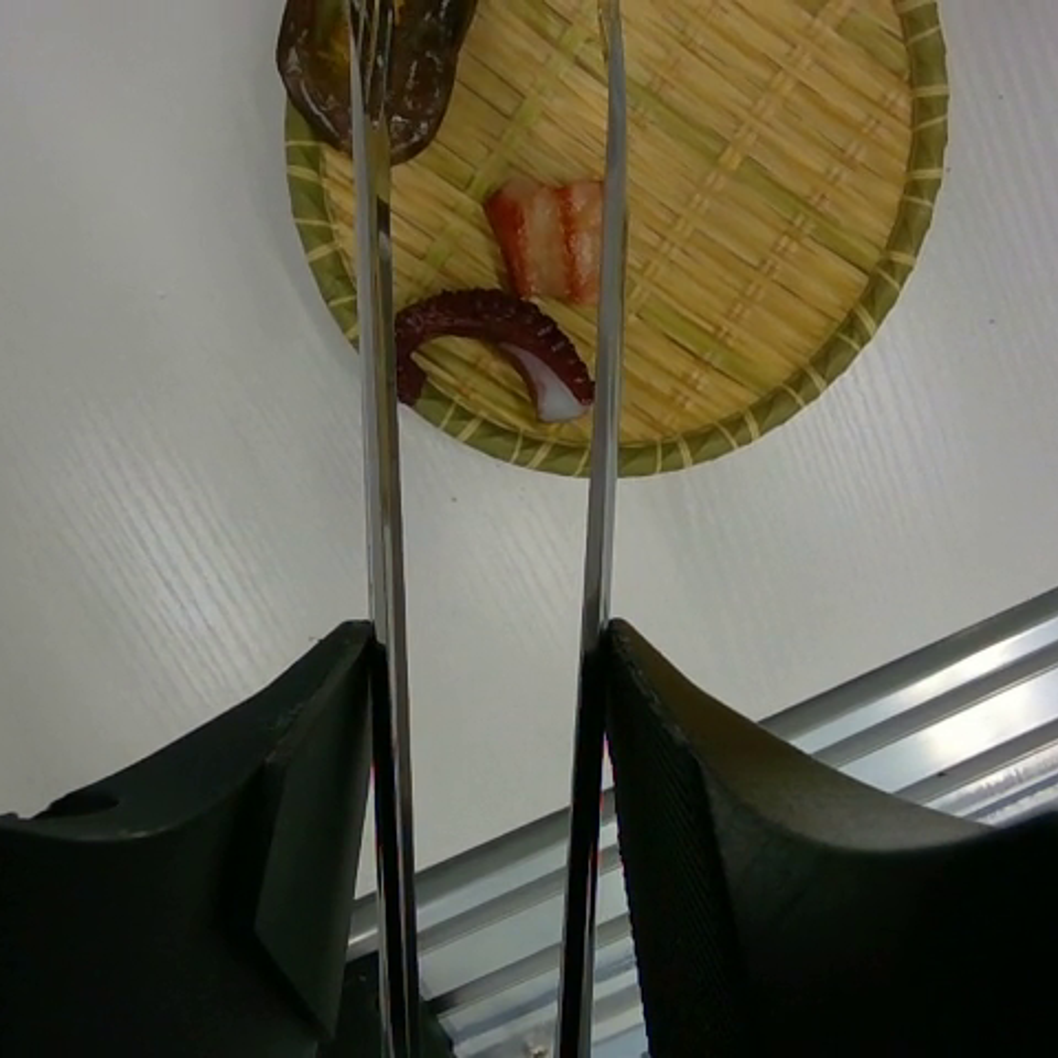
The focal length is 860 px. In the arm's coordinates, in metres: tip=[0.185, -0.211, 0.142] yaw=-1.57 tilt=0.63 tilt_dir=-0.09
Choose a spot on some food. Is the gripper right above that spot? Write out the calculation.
Food: pixel (494, 318)
Where the gripper would land: (465, 492)
Offset right in the picture ≈ 0.008 m
Offset up in the picture ≈ 0.054 m
Picture right, in the arm's axes = (cos(yaw), sin(yaw)) = (cos(-1.57), sin(-1.57)) = (0.001, -1.000)
Picture up, in the arm's axes = (-sin(yaw), cos(yaw)) = (1.000, 0.001)
Move = offset right · picture right + offset up · picture up = 0.008 · (0.001, -1.000) + 0.054 · (1.000, 0.001) = (0.054, -0.008) m
Target = tip + move = (0.185, -0.211) + (0.054, -0.008) = (0.239, -0.219) m
Length of the move = √(0.054² + (-0.008)²) = 0.055 m
Lined up (within 0.02 m)? 0.055 ≥ 0.02, so no
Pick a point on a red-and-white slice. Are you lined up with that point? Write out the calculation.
Red-and-white slice: pixel (543, 225)
Where the gripper would land: (465, 492)
Offset right in the picture ≈ 0.022 m
Offset up in the picture ≈ 0.078 m
Picture right, in the arm's axes = (cos(yaw), sin(yaw)) = (cos(-1.57), sin(-1.57)) = (0.001, -1.000)
Picture up, in the arm's axes = (-sin(yaw), cos(yaw)) = (1.000, 0.001)
Move = offset right · picture right + offset up · picture up = 0.022 · (0.001, -1.000) + 0.078 · (1.000, 0.001) = (0.078, -0.022) m
Target = tip + move = (0.185, -0.211) + (0.078, -0.022) = (0.263, -0.233) m
Length of the move = √(0.078² + (-0.022)²) = 0.081 m
Lined up (within 0.02 m)? 0.081 ≥ 0.02, so no
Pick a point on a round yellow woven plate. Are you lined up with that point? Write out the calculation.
Round yellow woven plate: pixel (787, 120)
Where the gripper would land: (465, 492)
Offset right in the picture ≈ 0.091 m
Offset up in the picture ≈ 0.107 m
Picture right, in the arm's axes = (cos(yaw), sin(yaw)) = (cos(-1.57), sin(-1.57)) = (0.001, -1.000)
Picture up, in the arm's axes = (-sin(yaw), cos(yaw)) = (1.000, 0.001)
Move = offset right · picture right + offset up · picture up = 0.091 · (0.001, -1.000) + 0.107 · (1.000, 0.001) = (0.107, -0.091) m
Target = tip + move = (0.185, -0.211) + (0.107, -0.091) = (0.292, -0.302) m
Length of the move = √(0.107² + (-0.091)²) = 0.140 m
Lined up (within 0.02 m)? 0.140 ≥ 0.02, so no
